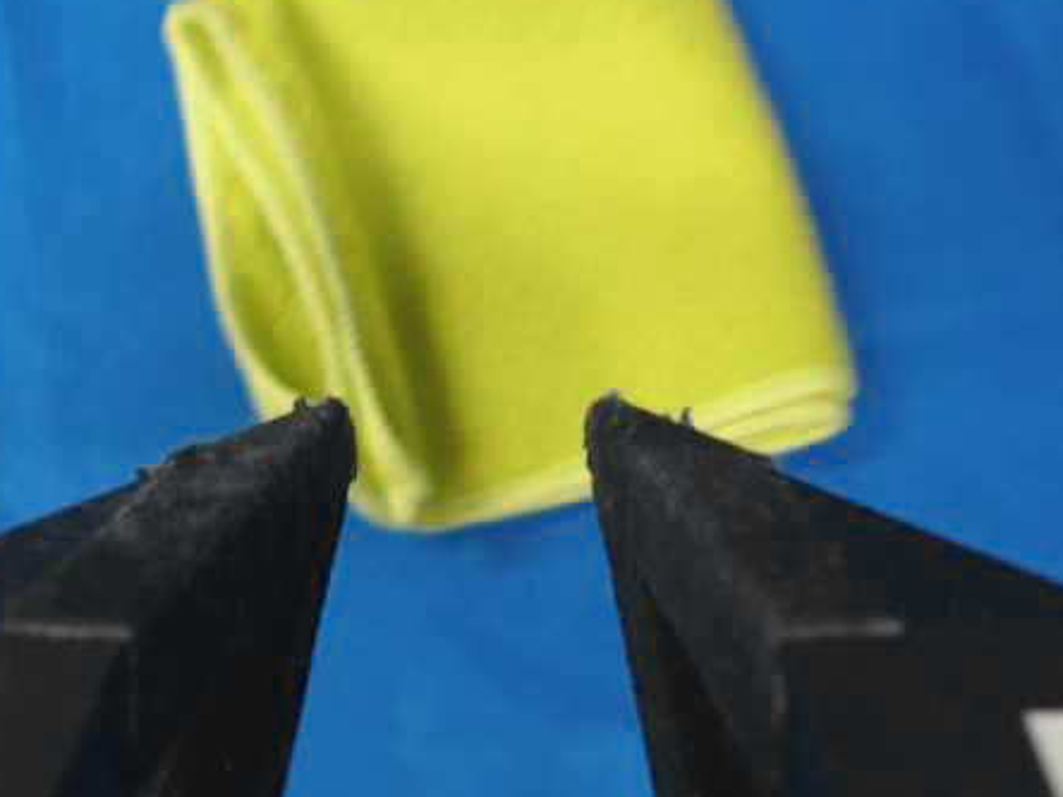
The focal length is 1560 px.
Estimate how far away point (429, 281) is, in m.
0.370
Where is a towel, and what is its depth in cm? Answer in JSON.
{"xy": [527, 183], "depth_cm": 38.1}
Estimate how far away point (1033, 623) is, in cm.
8.7
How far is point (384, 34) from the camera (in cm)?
39.3
